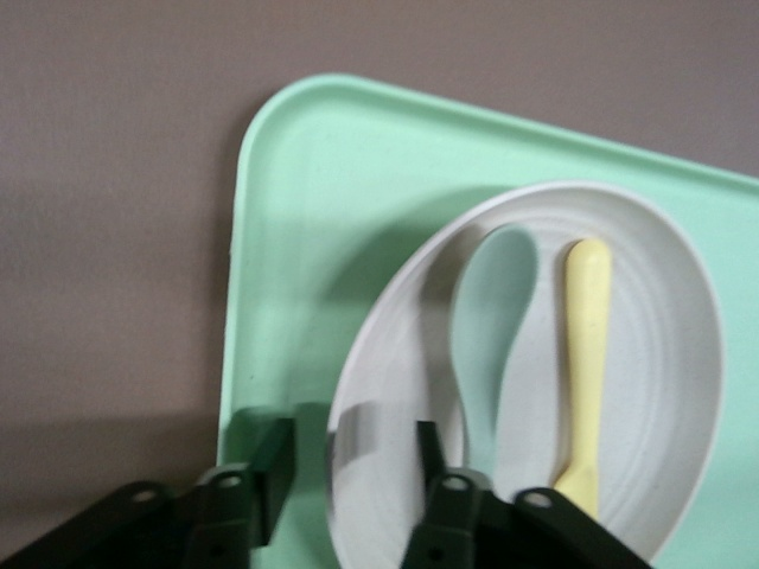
how far is the hand from the plate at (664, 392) at the finger tips
A: 0.16 meters
B: 0.23 meters

A: 0.16 meters

Need the left-right offset of the spoon wrt the fingertips.
A: right by 0.05 meters
B: left by 0.05 meters

A: right by 0.05 meters

From the camera, how far is the spoon?
A: 0.31 meters
B: 0.08 meters
C: 0.16 meters
D: 0.60 meters

C: 0.16 meters

So how far away from us is the tray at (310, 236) in this picture?
A: 0.90 meters
B: 0.28 meters
C: 0.50 meters
D: 0.16 meters

D: 0.16 meters

the move, not forward, that aims the claw at the tray?
A: left by 0.01 meters / up by 0.08 meters
B: left by 0.01 meters / down by 0.08 meters

A: left by 0.01 meters / up by 0.08 meters

how far up or down should you move the gripper, in its own frame, to line up on the spoon?
A: up by 0.04 meters
B: down by 0.04 meters

A: up by 0.04 meters

